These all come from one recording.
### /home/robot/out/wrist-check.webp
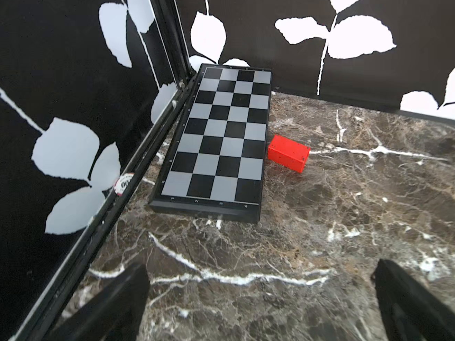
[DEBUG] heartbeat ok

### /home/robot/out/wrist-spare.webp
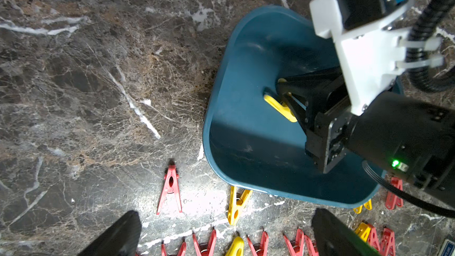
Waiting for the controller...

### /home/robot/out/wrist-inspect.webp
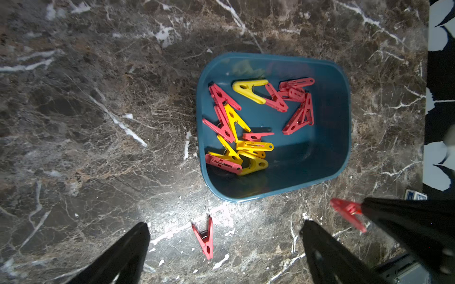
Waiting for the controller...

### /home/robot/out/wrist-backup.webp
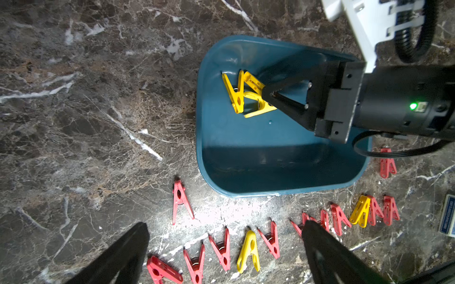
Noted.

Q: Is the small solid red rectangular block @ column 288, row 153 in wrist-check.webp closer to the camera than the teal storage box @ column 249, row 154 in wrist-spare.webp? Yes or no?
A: no
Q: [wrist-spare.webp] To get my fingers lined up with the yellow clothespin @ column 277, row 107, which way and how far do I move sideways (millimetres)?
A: 71 mm to the right
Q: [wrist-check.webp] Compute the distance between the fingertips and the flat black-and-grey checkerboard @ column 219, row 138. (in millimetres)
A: 272 mm
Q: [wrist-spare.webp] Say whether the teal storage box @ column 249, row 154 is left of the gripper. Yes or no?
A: no
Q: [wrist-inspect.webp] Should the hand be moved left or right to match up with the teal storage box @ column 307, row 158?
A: right
